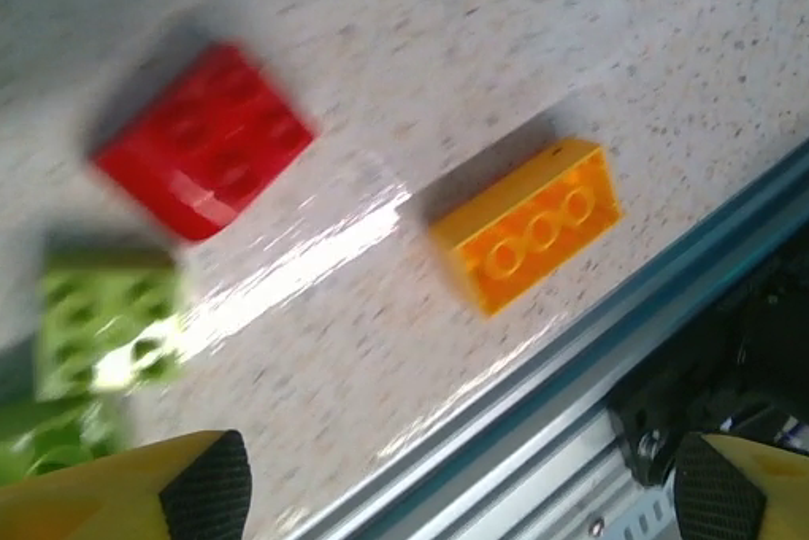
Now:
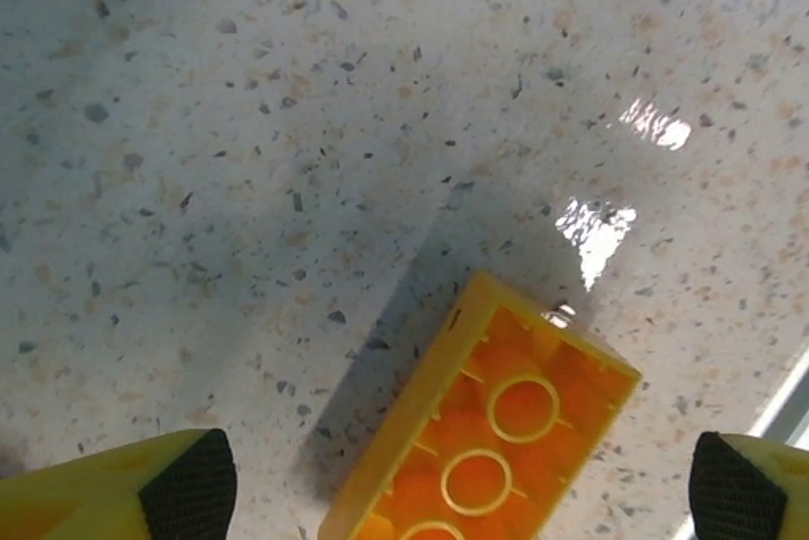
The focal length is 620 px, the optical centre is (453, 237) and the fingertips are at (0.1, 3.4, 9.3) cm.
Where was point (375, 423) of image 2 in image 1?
[485, 183]
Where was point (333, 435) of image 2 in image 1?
[457, 181]
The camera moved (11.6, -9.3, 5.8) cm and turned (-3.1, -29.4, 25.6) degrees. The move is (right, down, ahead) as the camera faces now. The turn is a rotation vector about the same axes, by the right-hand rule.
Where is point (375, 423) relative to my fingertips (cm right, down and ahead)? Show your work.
Match in image 1: (485, 183)
Lens distortion: small
Corrected for the turn = (485, 183) rotated by (3.1, 29.4, -25.6) degrees = (792, 48)
Disparity in x = 792 − 375 = 417 px
Pixels from centre = 792 − 453 = 339 px
Depth = (focal length × move right − pixels from centre × move ahead) ÷ disparity = (620 × 11.6 − 339 × 5.8) ÷ 417 = (7192 − 1966.2) ÷ 417 = 5225.8 ÷ 417 = 12.5 cm
Right of the camera = (x − centre x) × depth ÷ focal length = (375 − 453) × 12.5 ÷ 620 = -1.6 cm
Down from the camera = (y − centre y) × depth ÷ focal length = (423 − 237) × 12.5 ÷ 620 = 3.8 cm
Offset = (right, down, depth) − fingertips = (-1.6, 3.8, 12.5) − (0.1, 3.4, 9.3) = (-1.7, 0.4, 3.2) cm
Between the fingers? no
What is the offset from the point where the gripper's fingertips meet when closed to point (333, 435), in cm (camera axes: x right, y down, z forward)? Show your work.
Match in image 1: (457, 181)
Lens distortion: small
Corrected for the turn = (457, 181) rotated by (3.1, 29.4, -25.6) degrees = (757, 64)
Disparity in x = 757 − 333 = 424 px
Pixels from centre = 757 − 453 = 304 px
Depth = (focal length × move right − pixels from centre × move ahead) ÷ disparity = (620 × 11.6 − 304 × 5.8) ÷ 424 = (7192 − 1763.2) ÷ 424 = 5428.8 ÷ 424 = 12.8 cm
Right of the camera = (x − centre x) × depth ÷ focal length = (333 − 453) × 12.8 ÷ 620 = -2.5 cm
Down from the camera = (y − centre y) × depth ÷ focal length = (435 − 237) × 12.8 ÷ 620 = 4.1 cm
Offset = (right, down, depth) − fingertips = (-2.5, 4.1, 12.8) − (0.1, 3.4, 9.3) = (-2.6, 0.7, 3.5) cm
Between the fingers? no
